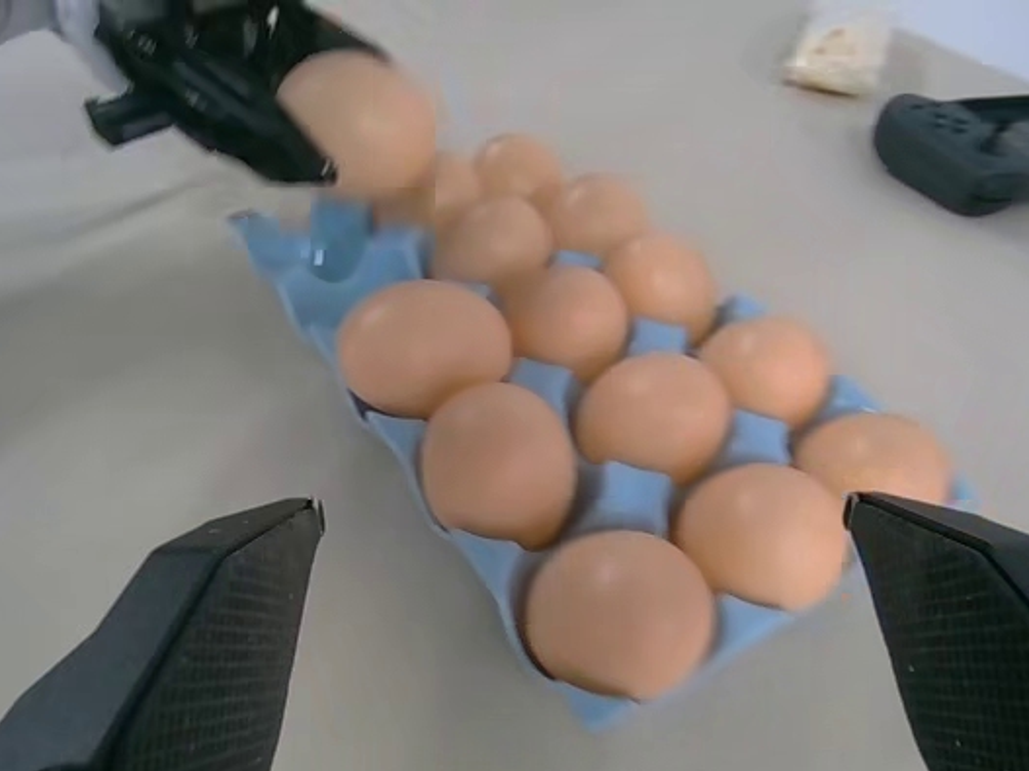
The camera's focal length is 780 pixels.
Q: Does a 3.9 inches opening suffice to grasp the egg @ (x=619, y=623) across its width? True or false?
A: true
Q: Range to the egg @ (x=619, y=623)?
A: The egg @ (x=619, y=623) is at a depth of 6.6 inches.
